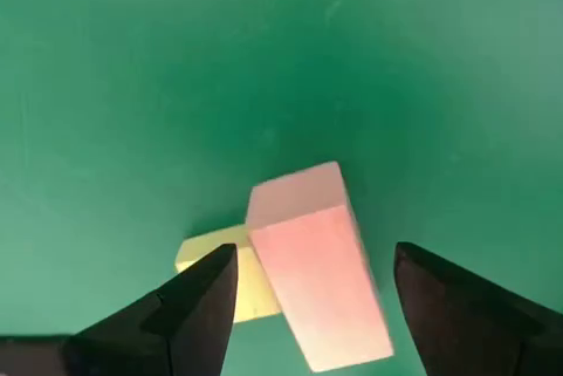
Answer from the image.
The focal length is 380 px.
Input: Work out how far the gripper fingertips are from the pink block. (Unit: cm)
Output: approximately 0.5 cm
